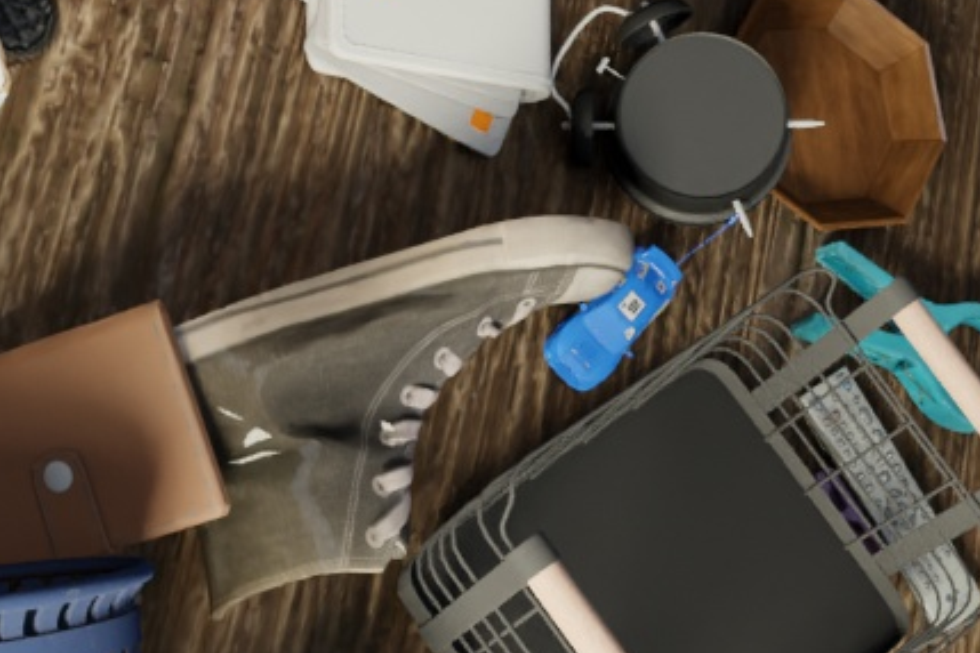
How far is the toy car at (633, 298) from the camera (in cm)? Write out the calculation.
Edge pixels: (564, 385), (732, 217)
True span across the line of sight ≈ 10.8 cm
Span in the image = √((732 − 564)² + (385 − 217)²) = 238 px
Focal length ≈ 2100 px
Distance from the camera = focal length × true span / span in the image = 2100 × 10.8 / 238 = 95.3 cm
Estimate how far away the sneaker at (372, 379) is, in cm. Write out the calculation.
Edge pixels: (193, 382), (635, 246)
True span across the line of sight ≈ 19.2 cm
Span in the image = √((635 − 193)² + (382 − 246)²) = 462 px
Distance from the camera = focal length × true span / span in the image = 2100 × 19.2 / 462 = 87.3 cm
